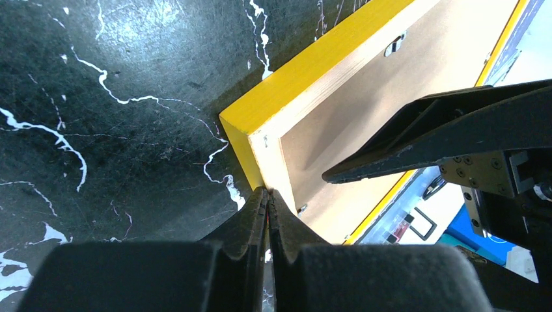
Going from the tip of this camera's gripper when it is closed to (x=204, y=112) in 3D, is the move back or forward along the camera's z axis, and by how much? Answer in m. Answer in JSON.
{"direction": "back", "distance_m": 0.036}

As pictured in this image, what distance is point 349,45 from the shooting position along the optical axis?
13.2cm

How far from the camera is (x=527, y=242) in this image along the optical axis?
149 millimetres

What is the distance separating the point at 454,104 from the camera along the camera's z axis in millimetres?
151

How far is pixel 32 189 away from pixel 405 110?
187mm

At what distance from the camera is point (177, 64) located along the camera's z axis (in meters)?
0.094

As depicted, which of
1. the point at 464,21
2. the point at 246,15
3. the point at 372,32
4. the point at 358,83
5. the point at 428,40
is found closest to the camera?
the point at 246,15

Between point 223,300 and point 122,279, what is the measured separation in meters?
0.017

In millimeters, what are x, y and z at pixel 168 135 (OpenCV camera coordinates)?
(-39, -9, 107)

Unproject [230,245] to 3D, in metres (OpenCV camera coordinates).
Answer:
(-0.011, 0.023, 0.075)

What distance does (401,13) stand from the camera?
0.143m

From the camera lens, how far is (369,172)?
0.155 meters

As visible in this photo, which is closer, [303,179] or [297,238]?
[297,238]

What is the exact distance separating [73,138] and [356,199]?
0.279m

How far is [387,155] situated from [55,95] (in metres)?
0.143

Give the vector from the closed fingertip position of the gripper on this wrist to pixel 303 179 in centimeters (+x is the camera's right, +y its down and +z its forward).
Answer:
(2.4, -0.4, 4.1)

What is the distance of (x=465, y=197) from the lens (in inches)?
7.36

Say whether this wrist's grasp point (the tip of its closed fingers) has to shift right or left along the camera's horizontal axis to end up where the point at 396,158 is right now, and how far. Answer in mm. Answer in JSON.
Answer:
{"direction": "right", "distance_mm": 68}

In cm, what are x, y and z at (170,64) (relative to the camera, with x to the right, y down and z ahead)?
(-3.3, -3.1, 9.2)

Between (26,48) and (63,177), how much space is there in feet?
0.130

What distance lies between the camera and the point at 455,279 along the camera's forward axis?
3.1 cm

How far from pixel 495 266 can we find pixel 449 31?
0.188 metres

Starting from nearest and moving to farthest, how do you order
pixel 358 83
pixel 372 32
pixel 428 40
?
pixel 372 32
pixel 358 83
pixel 428 40

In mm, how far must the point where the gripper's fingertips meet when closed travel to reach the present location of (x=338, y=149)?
80

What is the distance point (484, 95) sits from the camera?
0.132 m

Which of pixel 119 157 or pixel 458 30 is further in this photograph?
pixel 458 30

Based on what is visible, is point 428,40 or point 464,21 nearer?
point 428,40
